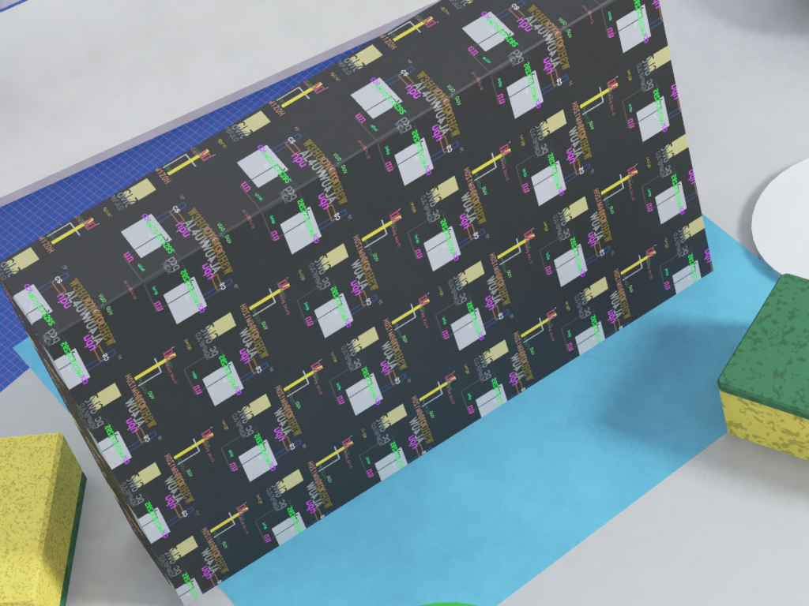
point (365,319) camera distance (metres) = 1.065
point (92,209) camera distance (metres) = 1.015
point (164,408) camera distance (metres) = 1.033
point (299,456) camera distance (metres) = 1.097
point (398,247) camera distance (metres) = 1.049
